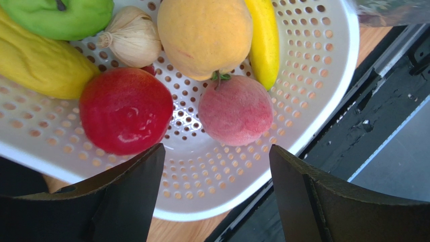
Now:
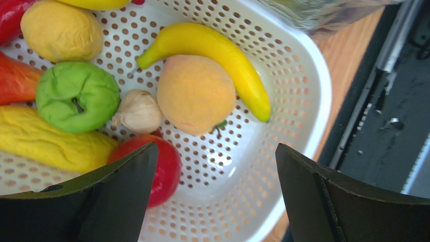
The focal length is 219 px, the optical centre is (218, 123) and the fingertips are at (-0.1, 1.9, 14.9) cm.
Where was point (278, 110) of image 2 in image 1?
[282, 83]
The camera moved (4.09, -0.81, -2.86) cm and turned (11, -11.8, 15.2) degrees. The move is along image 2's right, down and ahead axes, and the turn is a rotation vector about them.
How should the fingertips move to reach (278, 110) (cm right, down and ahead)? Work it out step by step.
Match in image 1: (282, 83)
Lens distortion: small
With the camera's turn undone = (282, 83) rotated by (-11, 11.8, -15.2) degrees = (324, 101)
Disparity in x = 324 - 278 = 46 px
Pixels from centre = 324 - 218 = 106 px
Depth = (focal length * move right - pixels from centre * move ahead) / disparity = (219 * 4.09 - 106 * (-2.86)) / 46 = (895.71 - (-303.16)) / 46 = 1198.87 / 46 = 26.1 cm
Right of the camera = (x - centre x) * depth / focal length = (278 - 218) * 26.1 / 219 = 7.2 cm
Down from the camera = (y - centre y) * depth / focal length = (110 - 123) * 26.1 / 219 = -1.5 cm
Offset = (right, down, depth) - fingertips = (7.2, -1.5, 26.1) - (-0.1, 1.9, 14.9) = (7.3, -3.4, 11.2) cm
Between the fingers? no
